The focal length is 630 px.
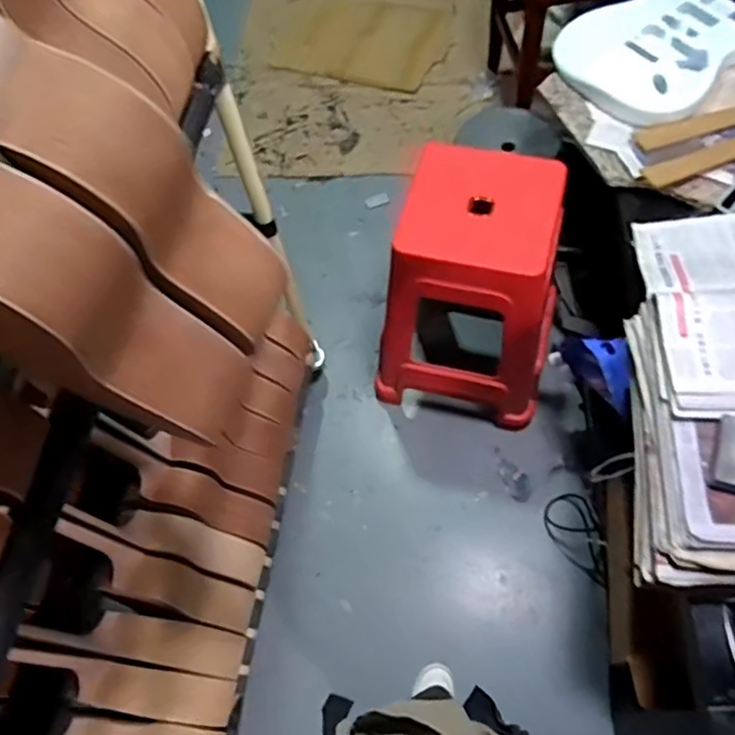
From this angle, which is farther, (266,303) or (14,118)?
(266,303)

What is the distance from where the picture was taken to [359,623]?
1.275 m

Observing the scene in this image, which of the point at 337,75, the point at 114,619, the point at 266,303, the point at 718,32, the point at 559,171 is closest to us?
the point at 266,303

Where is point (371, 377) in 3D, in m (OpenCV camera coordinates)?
(0.010, 0.029, 1.513)

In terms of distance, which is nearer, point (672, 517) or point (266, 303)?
point (266, 303)

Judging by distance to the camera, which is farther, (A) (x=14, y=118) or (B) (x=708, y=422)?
(B) (x=708, y=422)

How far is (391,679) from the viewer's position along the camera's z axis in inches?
48.69

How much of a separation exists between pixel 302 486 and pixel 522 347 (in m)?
0.567

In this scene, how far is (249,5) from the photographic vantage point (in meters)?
2.361

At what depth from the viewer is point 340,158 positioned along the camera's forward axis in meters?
1.882

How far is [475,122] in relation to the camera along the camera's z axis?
1.577 m

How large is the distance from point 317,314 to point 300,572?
2.130ft

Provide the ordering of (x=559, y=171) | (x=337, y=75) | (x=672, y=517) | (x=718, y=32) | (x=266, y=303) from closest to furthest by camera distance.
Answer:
(x=266, y=303)
(x=672, y=517)
(x=559, y=171)
(x=718, y=32)
(x=337, y=75)

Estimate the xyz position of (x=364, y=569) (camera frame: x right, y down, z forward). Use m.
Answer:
(-0.007, 0.436, 1.307)

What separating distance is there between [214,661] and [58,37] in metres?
0.898

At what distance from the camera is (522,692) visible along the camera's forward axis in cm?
117.6

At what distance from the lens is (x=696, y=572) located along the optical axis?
2.532 feet

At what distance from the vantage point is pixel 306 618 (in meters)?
1.270

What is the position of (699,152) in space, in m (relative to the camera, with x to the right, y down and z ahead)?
(0.604, -0.386, 1.171)

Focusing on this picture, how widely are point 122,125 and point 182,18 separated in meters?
0.461

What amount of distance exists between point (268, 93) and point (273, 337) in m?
1.097

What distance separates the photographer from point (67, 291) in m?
0.334

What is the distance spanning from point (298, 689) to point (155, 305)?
1.064m
